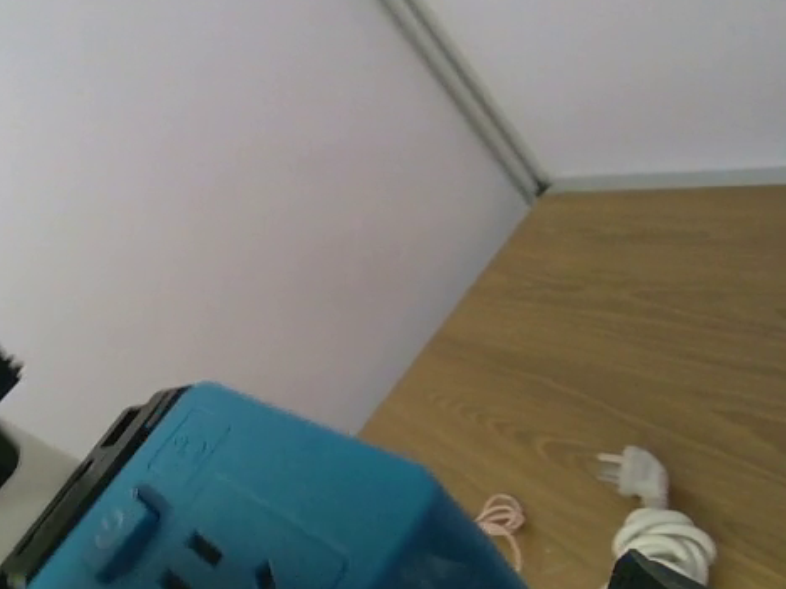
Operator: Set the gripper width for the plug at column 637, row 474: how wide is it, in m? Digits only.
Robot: 0.035
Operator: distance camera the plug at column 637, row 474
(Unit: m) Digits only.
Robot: 0.444
